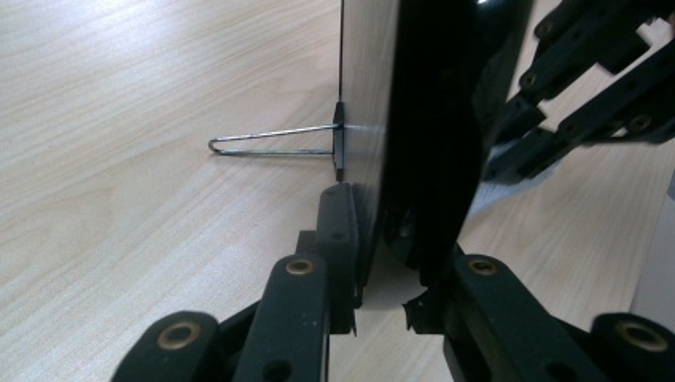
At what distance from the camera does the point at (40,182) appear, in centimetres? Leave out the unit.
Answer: 16.7
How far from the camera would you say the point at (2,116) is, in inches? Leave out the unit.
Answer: 7.0
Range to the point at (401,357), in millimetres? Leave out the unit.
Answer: 166
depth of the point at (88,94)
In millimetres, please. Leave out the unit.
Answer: 195
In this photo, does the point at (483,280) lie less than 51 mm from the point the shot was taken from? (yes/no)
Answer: No.
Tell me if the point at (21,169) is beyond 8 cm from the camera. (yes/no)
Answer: Yes.
